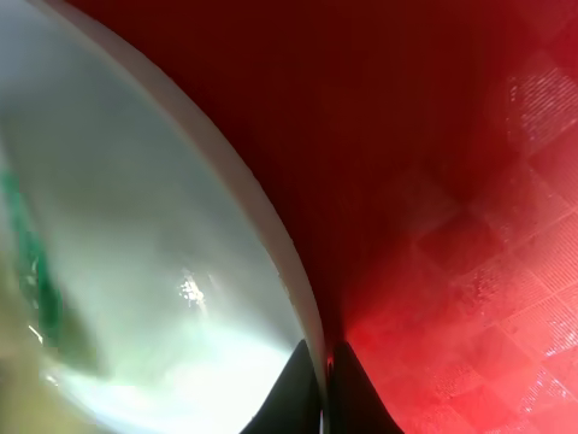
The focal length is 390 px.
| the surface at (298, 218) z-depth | 8.6 cm |
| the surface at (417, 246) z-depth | 7.8 cm |
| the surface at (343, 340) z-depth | 9.7 cm |
